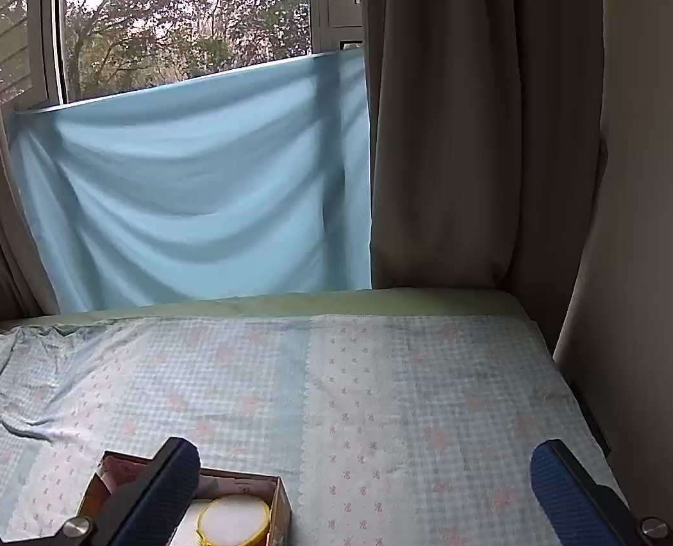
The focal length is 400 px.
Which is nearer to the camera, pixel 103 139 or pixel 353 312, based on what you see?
pixel 353 312

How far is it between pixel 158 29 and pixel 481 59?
0.92m

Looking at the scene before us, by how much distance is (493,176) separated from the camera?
2.823 ft

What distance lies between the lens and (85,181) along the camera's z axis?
1128 millimetres

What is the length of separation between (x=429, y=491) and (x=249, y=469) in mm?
310

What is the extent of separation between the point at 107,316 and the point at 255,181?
1.990ft

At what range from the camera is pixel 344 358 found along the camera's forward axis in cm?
82.9

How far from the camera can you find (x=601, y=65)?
2.221 ft

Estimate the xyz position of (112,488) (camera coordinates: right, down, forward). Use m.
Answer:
(-0.383, 0.337, 0.504)

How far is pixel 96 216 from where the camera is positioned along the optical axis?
1193 mm

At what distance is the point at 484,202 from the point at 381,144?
0.922ft

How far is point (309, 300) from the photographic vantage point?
3.405 feet

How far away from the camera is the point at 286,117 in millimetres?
1062

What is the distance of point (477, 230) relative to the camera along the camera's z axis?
3.073 feet

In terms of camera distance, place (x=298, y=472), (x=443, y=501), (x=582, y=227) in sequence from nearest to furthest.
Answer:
(x=443, y=501) → (x=298, y=472) → (x=582, y=227)

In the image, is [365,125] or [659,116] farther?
[365,125]

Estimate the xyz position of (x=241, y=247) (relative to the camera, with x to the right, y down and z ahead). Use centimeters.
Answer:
(-30.6, -8.8, 125.5)

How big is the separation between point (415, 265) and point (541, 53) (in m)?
0.65

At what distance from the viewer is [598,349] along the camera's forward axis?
81.8cm

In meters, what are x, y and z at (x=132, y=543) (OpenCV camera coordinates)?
(-0.050, 0.061, 0.067)

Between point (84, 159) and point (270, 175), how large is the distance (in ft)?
2.16

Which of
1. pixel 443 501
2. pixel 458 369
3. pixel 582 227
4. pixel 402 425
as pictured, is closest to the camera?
pixel 443 501

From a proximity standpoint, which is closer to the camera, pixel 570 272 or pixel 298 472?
pixel 298 472
